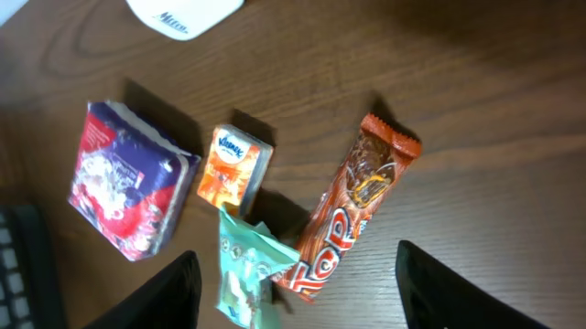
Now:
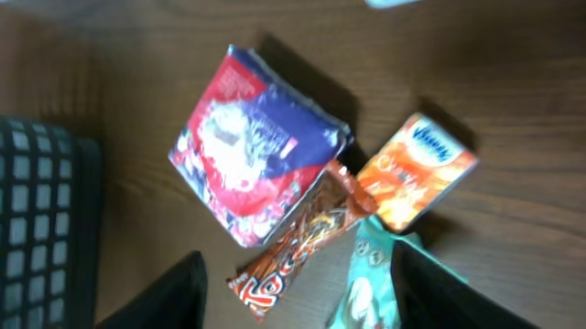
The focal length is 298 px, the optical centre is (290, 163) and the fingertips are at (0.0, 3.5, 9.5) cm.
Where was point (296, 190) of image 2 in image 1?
[155, 210]
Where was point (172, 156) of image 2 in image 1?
[71, 200]
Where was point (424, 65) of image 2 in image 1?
[230, 76]
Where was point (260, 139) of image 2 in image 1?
[119, 177]
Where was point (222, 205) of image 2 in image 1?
[110, 232]
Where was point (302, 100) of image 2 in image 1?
[148, 135]
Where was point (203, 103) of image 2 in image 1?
[79, 155]
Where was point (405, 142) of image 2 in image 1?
[215, 150]
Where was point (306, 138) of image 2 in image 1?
[149, 170]
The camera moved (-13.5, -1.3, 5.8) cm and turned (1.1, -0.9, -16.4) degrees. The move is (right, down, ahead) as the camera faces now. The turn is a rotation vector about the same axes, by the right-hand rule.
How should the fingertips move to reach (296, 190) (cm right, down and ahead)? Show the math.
Match in image 1: (155, 210)
Lens distortion: small
With the camera's turn undone = (155, 210) rotated by (-1.1, 0.9, 16.4) degrees = (152, 176)
Disparity in x = 152 − 296 = -144 px
Pixels from centre = 152 − 290 = -138 px
Depth = (focal length × move right − pixels from centre × move ahead) ÷ disparity = (298 × (-13.5) − (-138) × 5.8) ÷ (-144) = (-4023 − (-800.4)) ÷ (-144) = -3222.6 ÷ (-144) = 22.4 cm
Right of the camera = (x − centre x) × depth ÷ focal length = (296 − 290) × 22.4 ÷ 298 = 0.5 cm
Down from the camera = (y − centre y) × depth ÷ focal length = (190 − 163) × 22.4 ÷ 298 = 2.0 cm
From the fingertips = (right, down, depth) − fingertips = (0.5, 2.0, 22.4) − (0.0, 3.5, 9.5) = (0.5, -1.5, 12.9) cm
If I closed now, would that point be between the fingertips? no
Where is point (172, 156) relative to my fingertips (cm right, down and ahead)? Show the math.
Match in image 1: (71, 200)
Lens distortion: small
With the camera's turn undone = (71, 200) rotated by (-1.1, 0.9, 16.4) degrees = (76, 143)
Disparity in x = 76 − 172 = -96 px
Pixels from centre = 76 − 290 = -214 px
Depth = (focal length × move right − pixels from centre × move ahead) ÷ disparity = (298 × (-13.5) − (-214) × 5.8) ÷ (-96) = (-4023 − (-1241.2)) ÷ (-96) = -2781.8 ÷ (-96) = 29.0 cm
Right of the camera = (x − centre x) × depth ÷ focal length = (172 − 290) × 29.0 ÷ 298 = -11.5 cm
Down from the camera = (y − centre y) × depth ÷ focal length = (156 − 163) × 29.0 ÷ 298 = -0.7 cm
From the fingertips = (right, down, depth) − fingertips = (-11.5, -0.7, 29.0) − (0.0, 3.5, 9.5) = (-11.5, -4.2, 19.5) cm
If I closed now, would that point be between the fingertips? no
